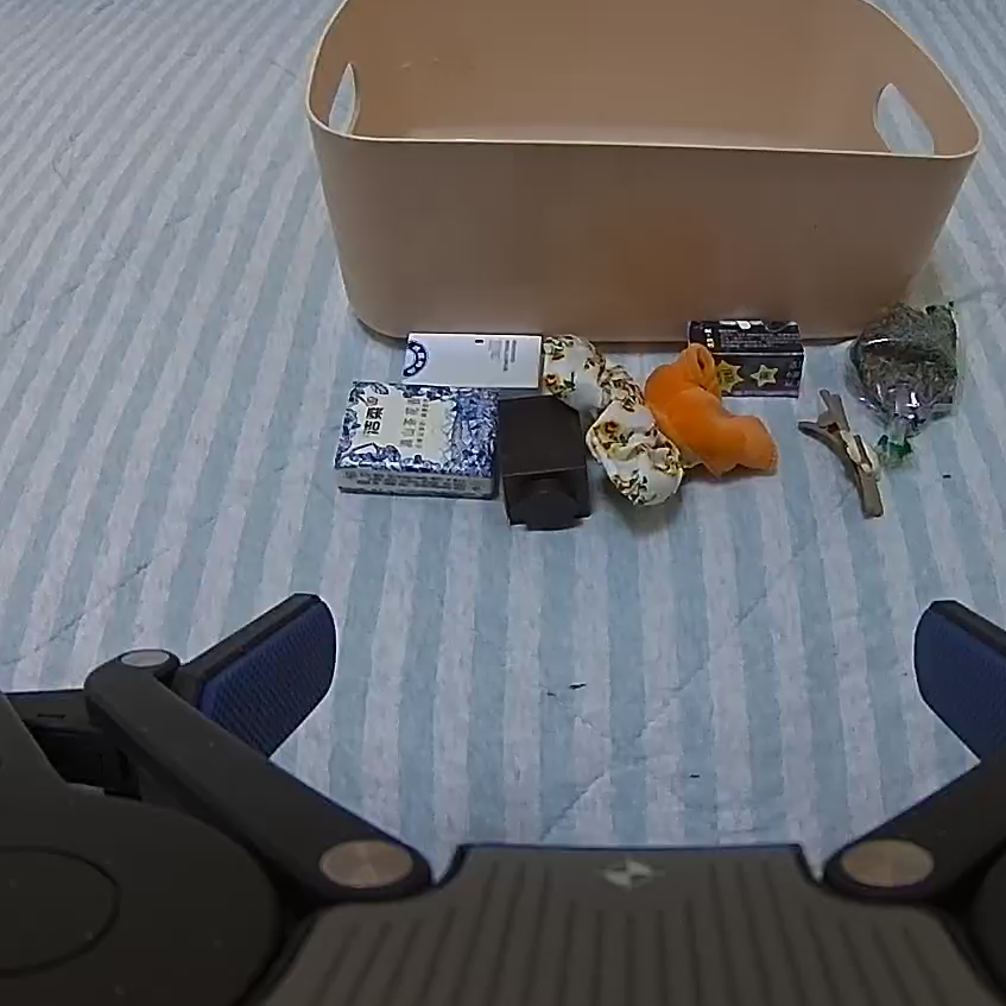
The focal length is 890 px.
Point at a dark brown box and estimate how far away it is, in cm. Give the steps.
Position in the image: (545, 464)
Edges: (535, 395), (549, 529)
Size in the image = sqrt((549 - 535)**2 + (529 - 395)**2) = 135 px
Real size ~ 5.2 cm
Depth = focal length * real size / size in the image = 890 * 5.2 / 135 = 34.3 cm
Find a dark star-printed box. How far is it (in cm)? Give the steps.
Position in the image: (744, 358)
Edges: (746, 320), (746, 397)
Size in the image = 397 - 320 = 77 px
Real size ~ 3.4 cm
Depth = focal length * real size / size in the image = 890 * 3.4 / 77 = 39.3 cm
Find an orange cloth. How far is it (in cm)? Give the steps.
Position in the image: (708, 426)
Edges: (666, 364), (747, 471)
Size in the image = sqrt((747 - 666)**2 + (471 - 364)**2) = 134 px
Real size ~ 5.4 cm
Depth = focal length * real size / size in the image = 890 * 5.4 / 134 = 35.9 cm
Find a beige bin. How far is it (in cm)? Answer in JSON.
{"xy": [640, 213], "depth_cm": 34.5}
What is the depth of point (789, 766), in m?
0.283
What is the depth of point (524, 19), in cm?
47.2
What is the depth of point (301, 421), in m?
0.362
